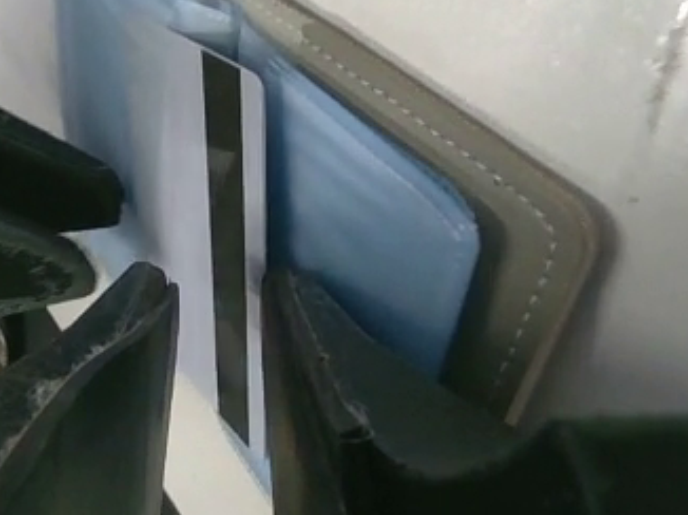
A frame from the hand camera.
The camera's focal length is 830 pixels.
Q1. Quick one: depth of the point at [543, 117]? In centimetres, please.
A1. 10.4cm

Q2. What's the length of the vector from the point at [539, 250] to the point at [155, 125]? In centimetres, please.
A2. 9.1cm

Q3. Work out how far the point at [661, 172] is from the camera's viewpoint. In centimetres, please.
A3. 9.5cm

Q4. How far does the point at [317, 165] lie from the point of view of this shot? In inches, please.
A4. 5.2in

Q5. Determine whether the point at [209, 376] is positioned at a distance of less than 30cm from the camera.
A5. Yes

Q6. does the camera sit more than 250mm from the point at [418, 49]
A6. No

